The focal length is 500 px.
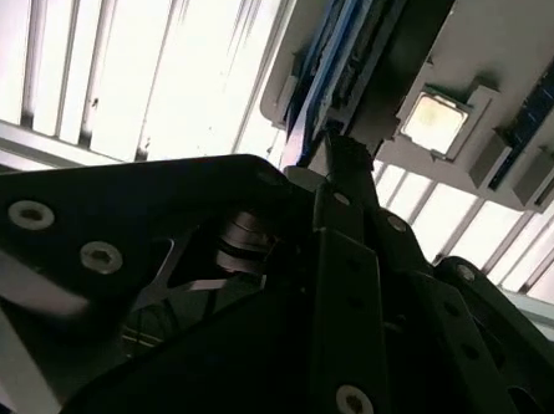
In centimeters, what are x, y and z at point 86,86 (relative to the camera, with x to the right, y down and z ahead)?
(-12.5, -8.0, 33.0)

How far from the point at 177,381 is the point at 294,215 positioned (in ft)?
0.18

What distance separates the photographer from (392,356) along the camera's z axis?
0.09 m

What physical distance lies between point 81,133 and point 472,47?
0.27 m

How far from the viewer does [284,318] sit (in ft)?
0.27

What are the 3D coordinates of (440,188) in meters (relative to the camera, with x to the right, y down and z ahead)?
(0.118, -0.014, 0.351)

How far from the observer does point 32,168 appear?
366 millimetres

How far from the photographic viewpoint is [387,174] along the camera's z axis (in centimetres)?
34.9

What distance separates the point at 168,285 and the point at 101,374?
1.51 inches

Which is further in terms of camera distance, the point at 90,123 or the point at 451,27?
the point at 90,123

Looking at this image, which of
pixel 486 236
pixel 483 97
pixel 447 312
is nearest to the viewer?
pixel 447 312

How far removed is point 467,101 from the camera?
0.975ft

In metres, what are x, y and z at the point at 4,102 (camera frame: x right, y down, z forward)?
(-0.184, -0.071, 0.340)

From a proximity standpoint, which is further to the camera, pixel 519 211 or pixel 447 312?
pixel 519 211

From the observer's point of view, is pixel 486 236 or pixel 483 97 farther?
pixel 486 236

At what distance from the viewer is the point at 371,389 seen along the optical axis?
68mm

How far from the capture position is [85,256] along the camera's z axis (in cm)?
7.3

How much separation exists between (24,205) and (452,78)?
0.28 metres

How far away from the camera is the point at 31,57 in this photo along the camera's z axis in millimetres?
323

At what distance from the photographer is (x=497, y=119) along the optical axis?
310mm

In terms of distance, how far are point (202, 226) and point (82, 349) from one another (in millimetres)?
41

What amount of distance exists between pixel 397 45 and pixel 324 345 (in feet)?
0.35

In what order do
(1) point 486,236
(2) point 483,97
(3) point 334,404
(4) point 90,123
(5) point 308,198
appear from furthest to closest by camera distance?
(1) point 486,236 > (4) point 90,123 > (2) point 483,97 > (5) point 308,198 > (3) point 334,404
